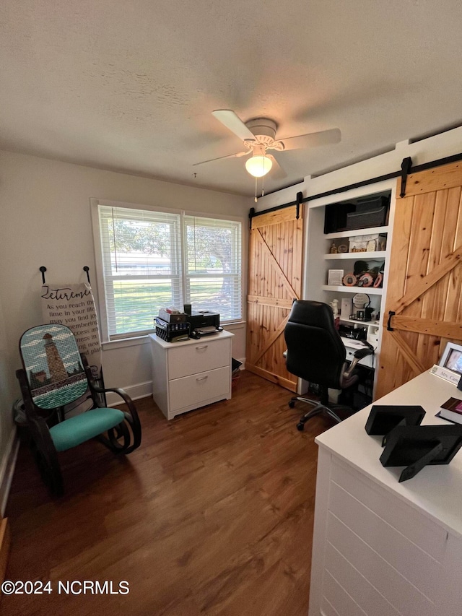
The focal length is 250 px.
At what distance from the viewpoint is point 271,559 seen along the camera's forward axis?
4.25ft

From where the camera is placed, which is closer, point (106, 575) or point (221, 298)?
point (106, 575)

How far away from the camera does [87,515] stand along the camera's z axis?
1514 millimetres

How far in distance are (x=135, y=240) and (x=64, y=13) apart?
186cm

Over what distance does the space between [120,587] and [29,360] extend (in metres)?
1.57

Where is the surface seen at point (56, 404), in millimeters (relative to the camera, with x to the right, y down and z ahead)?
(-1376, 758, 1976)

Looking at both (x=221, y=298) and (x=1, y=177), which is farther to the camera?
(x=221, y=298)

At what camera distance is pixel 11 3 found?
89cm

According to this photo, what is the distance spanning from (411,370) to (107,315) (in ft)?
9.35

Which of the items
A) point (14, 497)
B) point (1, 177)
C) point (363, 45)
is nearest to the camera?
point (363, 45)

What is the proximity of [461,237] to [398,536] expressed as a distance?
6.00 ft

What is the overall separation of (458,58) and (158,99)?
4.82 ft

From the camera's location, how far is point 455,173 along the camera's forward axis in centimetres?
169

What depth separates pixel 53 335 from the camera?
6.91 feet

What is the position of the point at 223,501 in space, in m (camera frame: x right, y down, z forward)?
(-0.05, 1.24, 1.61)

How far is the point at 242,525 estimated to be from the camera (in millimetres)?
1461

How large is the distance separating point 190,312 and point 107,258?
1.02 metres

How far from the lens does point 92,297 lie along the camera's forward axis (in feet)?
7.95

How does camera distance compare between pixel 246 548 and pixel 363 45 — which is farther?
pixel 246 548

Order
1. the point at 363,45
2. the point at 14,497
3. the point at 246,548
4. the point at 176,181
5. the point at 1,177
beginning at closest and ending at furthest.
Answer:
the point at 363,45, the point at 246,548, the point at 14,497, the point at 1,177, the point at 176,181

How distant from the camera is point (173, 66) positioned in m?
1.19

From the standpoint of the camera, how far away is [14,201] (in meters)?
2.13

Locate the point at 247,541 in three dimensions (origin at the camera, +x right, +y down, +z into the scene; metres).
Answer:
(0.09, 1.28, 1.37)
